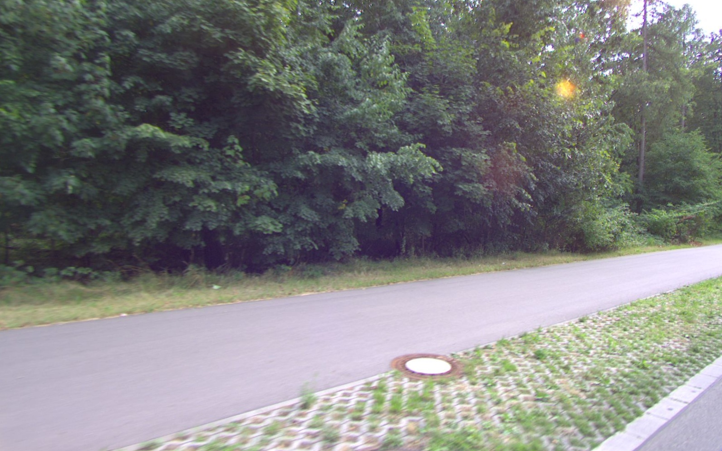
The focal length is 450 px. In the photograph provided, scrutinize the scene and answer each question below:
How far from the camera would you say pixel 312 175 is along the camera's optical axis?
10.5m

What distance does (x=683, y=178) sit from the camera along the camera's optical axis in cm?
2869

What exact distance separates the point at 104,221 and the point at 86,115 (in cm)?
190

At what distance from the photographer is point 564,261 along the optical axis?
46.5 feet

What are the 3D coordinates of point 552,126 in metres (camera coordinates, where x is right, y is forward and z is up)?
(5.77, 13.28, 2.85)

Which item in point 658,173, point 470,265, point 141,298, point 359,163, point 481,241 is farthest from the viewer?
point 658,173

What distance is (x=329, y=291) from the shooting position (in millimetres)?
8388

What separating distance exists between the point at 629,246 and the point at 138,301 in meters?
19.9

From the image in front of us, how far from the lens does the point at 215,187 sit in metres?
8.83

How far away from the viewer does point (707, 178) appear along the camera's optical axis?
27373 millimetres

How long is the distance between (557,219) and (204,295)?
48.3 feet

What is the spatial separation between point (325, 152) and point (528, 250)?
1063 cm

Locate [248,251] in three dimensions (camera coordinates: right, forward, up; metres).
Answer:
(-2.83, 11.51, -0.62)

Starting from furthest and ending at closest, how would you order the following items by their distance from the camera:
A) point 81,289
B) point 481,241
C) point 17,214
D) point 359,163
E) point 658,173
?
point 658,173 → point 481,241 → point 359,163 → point 17,214 → point 81,289

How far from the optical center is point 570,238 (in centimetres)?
1683

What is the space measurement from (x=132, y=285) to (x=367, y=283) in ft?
14.2

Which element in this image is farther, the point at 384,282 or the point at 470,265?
the point at 470,265

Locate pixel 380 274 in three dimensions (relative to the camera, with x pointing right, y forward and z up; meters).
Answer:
(0.46, 10.37, -1.08)

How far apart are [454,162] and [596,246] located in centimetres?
769

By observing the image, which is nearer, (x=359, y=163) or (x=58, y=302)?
(x=58, y=302)

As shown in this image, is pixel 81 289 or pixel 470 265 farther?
pixel 470 265

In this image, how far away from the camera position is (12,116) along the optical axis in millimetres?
7255

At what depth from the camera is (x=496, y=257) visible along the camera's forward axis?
46.7 feet
